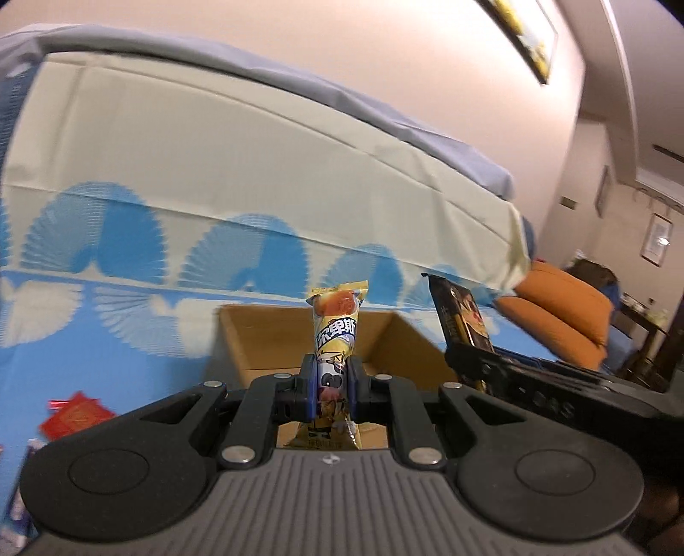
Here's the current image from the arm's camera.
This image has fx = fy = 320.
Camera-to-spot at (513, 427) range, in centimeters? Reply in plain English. It's 6.4 cm away.
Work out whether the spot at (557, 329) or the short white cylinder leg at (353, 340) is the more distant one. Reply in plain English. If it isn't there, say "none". none
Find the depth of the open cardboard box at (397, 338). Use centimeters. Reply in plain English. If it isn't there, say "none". It's 49.5 cm away.
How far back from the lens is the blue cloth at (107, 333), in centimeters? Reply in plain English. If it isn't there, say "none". 39.1 cm, roughly.
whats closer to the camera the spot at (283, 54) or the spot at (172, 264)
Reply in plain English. The spot at (172, 264) is in front.
